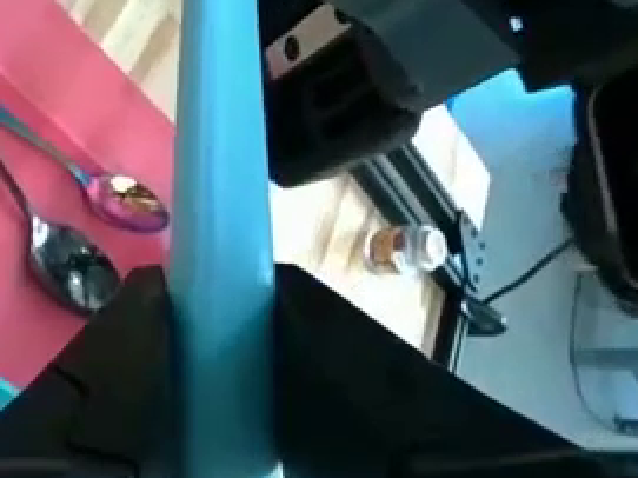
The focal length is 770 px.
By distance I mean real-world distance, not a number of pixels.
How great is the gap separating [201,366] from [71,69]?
39.0cm

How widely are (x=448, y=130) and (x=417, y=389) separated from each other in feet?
2.64

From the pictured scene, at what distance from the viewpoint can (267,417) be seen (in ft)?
0.30

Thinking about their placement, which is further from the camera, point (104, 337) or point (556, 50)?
point (556, 50)

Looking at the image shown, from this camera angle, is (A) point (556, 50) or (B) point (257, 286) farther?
(A) point (556, 50)

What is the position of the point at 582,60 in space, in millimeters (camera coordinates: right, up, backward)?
(46, 32, -147)

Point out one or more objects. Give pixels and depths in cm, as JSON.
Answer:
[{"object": "pale blue utensil handle", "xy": [217, 114], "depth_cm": 9.2}]

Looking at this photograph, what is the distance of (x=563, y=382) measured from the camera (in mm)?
3326

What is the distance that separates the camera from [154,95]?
499mm

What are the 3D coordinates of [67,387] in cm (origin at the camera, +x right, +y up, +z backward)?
(-2.3, -1.4, -6.8)

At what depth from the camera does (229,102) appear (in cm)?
9.2

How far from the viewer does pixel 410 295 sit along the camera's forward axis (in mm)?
753

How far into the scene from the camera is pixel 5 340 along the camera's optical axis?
1.269 feet

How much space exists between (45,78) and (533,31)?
0.34m

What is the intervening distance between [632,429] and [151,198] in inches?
135.89

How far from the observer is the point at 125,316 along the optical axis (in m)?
0.09

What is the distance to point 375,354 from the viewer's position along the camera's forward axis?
8.0 centimetres

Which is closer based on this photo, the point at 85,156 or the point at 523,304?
the point at 85,156
